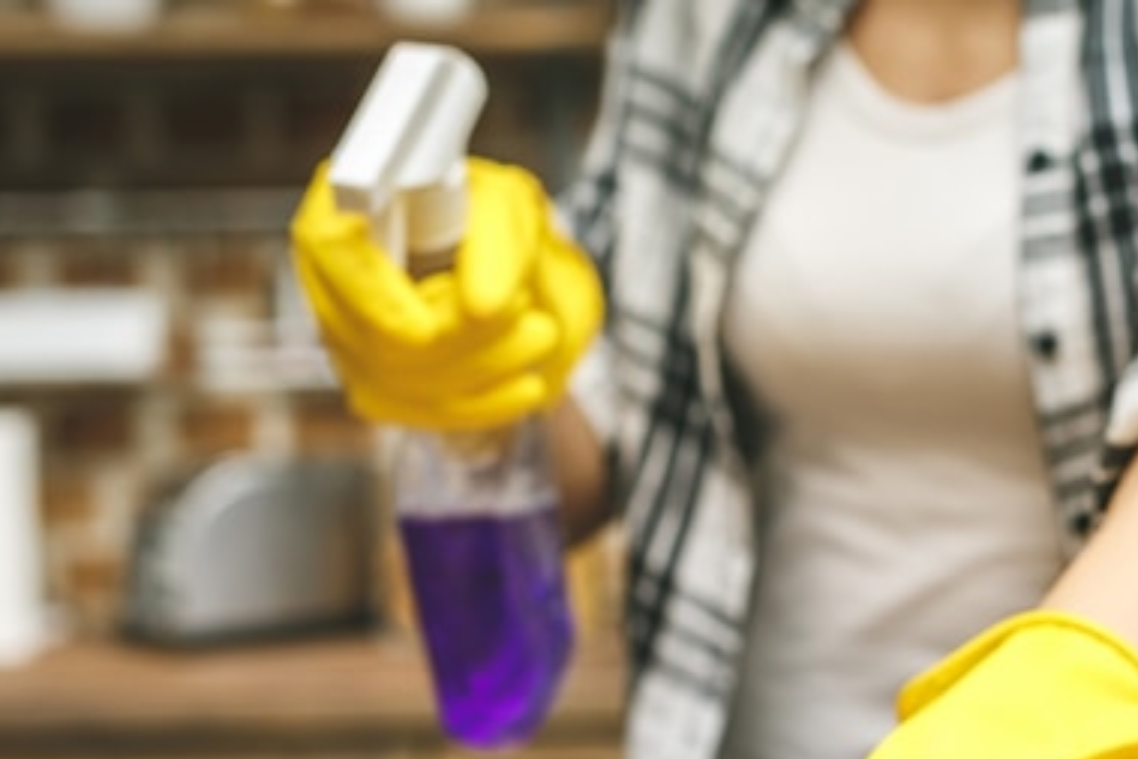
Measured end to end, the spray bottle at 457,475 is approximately 258 millimetres.
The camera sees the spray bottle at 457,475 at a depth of 1155 millimetres.
